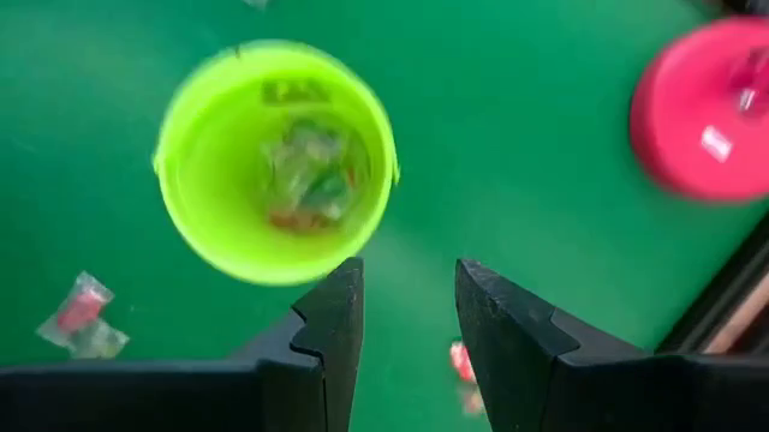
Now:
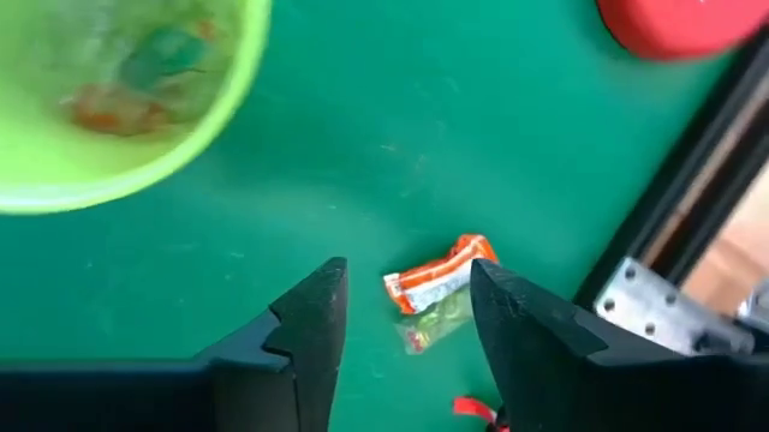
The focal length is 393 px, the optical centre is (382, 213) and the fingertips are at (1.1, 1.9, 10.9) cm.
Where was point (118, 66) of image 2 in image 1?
[301, 197]
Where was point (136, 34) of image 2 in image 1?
[313, 180]
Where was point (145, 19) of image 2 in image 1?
[321, 169]
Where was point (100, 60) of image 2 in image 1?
[293, 193]
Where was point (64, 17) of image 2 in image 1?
[278, 169]
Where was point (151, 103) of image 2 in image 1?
[314, 216]
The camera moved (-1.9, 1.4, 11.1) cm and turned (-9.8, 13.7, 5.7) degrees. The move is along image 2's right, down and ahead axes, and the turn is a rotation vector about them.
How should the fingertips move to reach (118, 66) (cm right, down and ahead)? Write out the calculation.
In image 1: (301, 197)
Lens distortion: small
With the camera's turn undone = (301, 197) rotated by (9.8, -13.7, -5.7) degrees = (188, 138)
Parallax in y = 138 - 66 = 72 px
Pixels from centre = 138 - 213 = -75 px
Depth = (focal length * move down - pixels from centre * move ahead) / parallax = (393 * 1.4 - (-75) * 11.1) / 72 = (550.2 - (-832.5)) / 72 = 1382.7 / 72 = 19.2 cm
Right of the camera: about -13.1 cm
Down from the camera: about -7.3 cm
Offset = (right, down, depth) - fingertips = (-13.1, -7.3, 19.2) - (1.1, 1.9, 10.9) = (-14.2, -9.2, 8.3) cm
Would closing now pinch that exact spot? no
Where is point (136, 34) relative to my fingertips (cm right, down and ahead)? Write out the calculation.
In image 1: (313, 180)
Lens distortion: small
With the camera's turn undone = (313, 180) rotated by (9.8, -13.7, -5.7) degrees = (199, 118)
Parallax in y = 118 - 34 = 84 px
Pixels from centre = 118 - 213 = -95 px
Depth = (focal length * move down - pixels from centre * move ahead) / parallax = (393 * 1.4 - (-95) * 11.1) / 84 = (550.2 - (-1054.5)) / 84 = 1604.7 / 84 = 19.1 cm
Right of the camera: about -12.2 cm
Down from the camera: about -8.8 cm
Offset = (right, down, depth) - fingertips = (-12.2, -8.8, 19.1) - (1.1, 1.9, 10.9) = (-13.3, -10.7, 8.2) cm
Would closing now pinch that exact spot? no
